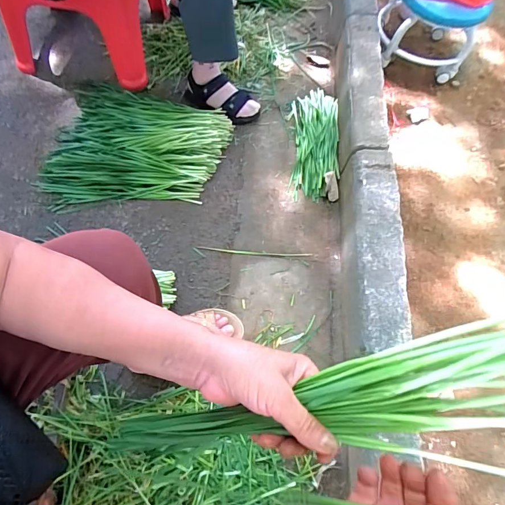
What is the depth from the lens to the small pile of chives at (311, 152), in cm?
102.6
